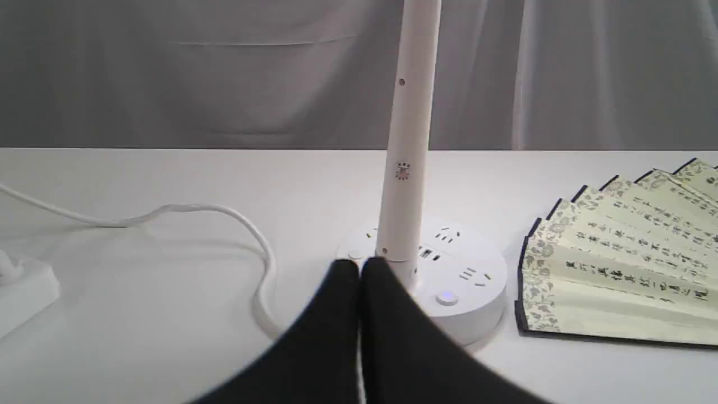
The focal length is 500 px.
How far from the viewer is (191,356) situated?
0.372 m

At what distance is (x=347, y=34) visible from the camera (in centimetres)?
140.3

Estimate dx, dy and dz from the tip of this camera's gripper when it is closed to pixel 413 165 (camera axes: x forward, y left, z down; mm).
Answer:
(230, -40, -34)

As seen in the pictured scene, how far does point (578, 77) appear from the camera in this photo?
56.62 inches

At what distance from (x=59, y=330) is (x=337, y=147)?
3.786 feet

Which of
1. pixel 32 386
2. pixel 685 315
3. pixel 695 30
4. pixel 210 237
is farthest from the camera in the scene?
pixel 695 30

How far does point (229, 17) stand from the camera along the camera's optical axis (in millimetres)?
1409

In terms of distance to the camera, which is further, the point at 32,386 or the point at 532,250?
the point at 532,250

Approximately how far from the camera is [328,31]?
55.33 inches

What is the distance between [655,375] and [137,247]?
45.3cm

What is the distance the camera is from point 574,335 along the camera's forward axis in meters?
0.394

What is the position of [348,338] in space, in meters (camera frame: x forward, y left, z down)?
(0.081, 0.001, 0.026)

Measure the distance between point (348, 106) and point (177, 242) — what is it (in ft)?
3.316

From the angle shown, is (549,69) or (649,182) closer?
(649,182)

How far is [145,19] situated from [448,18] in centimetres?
83.4

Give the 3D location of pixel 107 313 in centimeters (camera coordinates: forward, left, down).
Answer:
(41.2, 19.9, 11.4)

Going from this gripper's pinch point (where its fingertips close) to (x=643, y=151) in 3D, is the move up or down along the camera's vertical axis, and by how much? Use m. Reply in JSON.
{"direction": "up", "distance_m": 0.059}

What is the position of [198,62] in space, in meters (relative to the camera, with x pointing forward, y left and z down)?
(1.454, 0.443, -0.315)

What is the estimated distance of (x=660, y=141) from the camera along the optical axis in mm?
1513

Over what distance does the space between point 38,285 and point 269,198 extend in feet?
0.805

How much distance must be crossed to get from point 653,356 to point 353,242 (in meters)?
0.246

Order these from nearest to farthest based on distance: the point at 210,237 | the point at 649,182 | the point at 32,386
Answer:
the point at 32,386 → the point at 210,237 → the point at 649,182

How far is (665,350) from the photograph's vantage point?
0.381m

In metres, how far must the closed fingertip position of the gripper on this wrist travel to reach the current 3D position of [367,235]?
0.342

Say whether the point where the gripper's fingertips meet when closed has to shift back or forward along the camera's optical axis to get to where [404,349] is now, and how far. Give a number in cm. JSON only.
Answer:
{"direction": "back", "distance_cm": 4.6}

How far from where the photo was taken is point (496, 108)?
144.9 cm

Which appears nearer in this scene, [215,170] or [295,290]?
[295,290]
